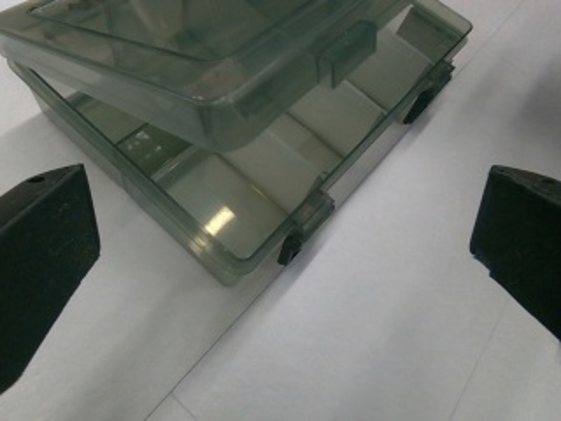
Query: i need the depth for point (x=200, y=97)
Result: 90 millimeters
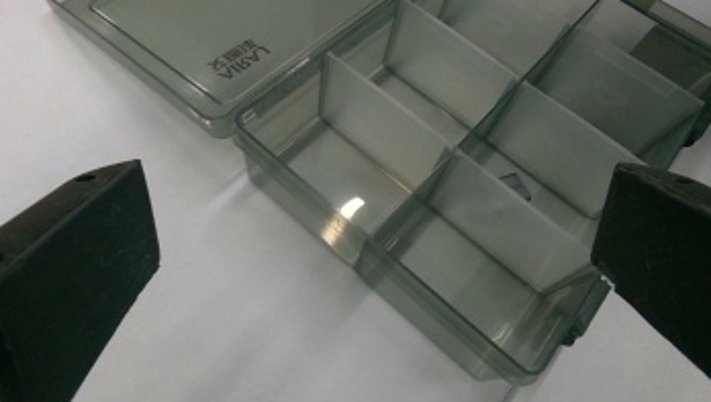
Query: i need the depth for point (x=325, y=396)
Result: 156 millimeters
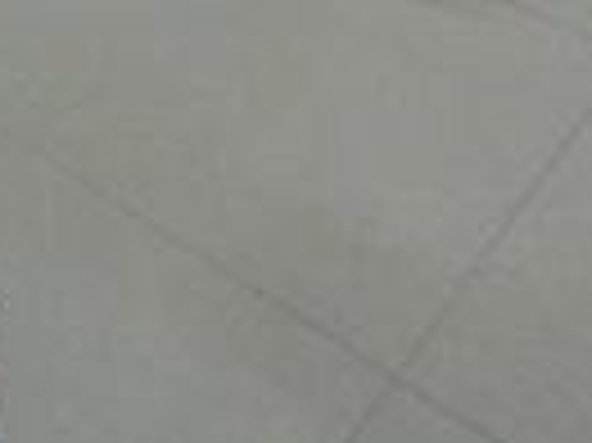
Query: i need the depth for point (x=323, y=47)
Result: 247 millimeters
